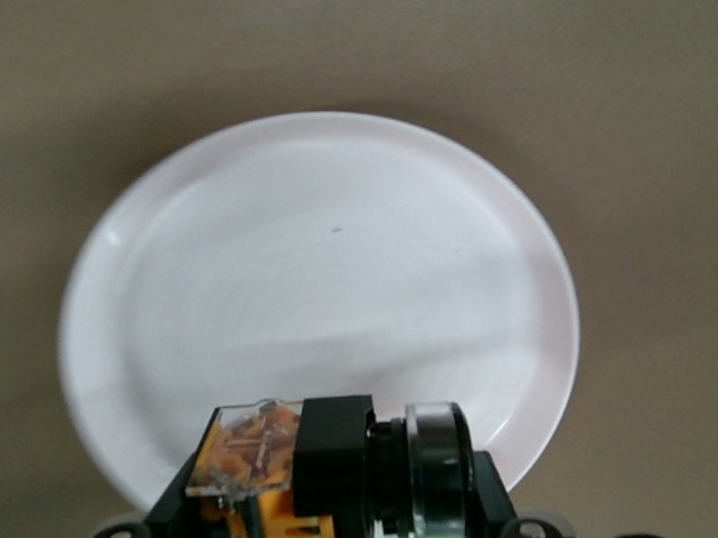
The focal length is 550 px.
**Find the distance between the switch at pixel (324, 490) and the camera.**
Its depth is about 4.8 inches.

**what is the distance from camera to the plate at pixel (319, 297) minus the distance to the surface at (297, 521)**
3.4 inches more distance.

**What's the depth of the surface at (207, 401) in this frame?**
Close to 8.7 inches.

